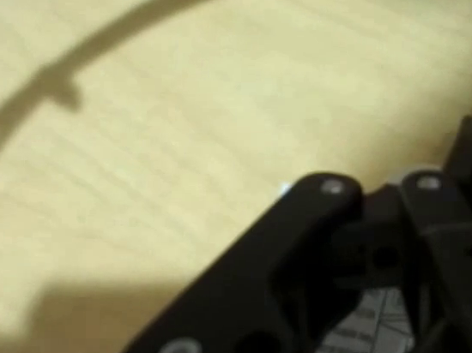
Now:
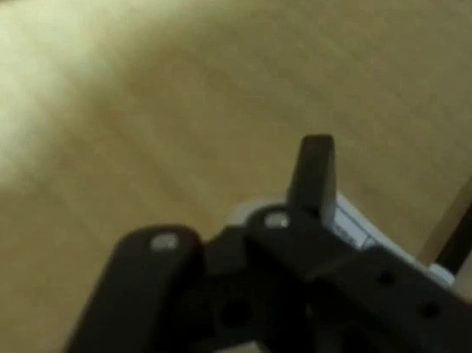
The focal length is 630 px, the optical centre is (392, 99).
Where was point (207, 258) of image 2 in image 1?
on the gripper
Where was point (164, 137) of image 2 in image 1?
hidden
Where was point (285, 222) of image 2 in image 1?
on the gripper
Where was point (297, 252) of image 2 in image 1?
on the gripper
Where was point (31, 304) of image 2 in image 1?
out of view
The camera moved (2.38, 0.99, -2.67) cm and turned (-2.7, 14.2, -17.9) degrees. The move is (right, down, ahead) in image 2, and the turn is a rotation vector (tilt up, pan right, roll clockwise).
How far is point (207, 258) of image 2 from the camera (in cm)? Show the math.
Same point in image 1: it moves with the camera, so can't triangulate
Estimated depth ≈ 11.2 cm
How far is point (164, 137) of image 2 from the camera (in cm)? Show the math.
Same point in image 1: hidden, so can't triangulate
Estimated depth ≈ 19.3 cm
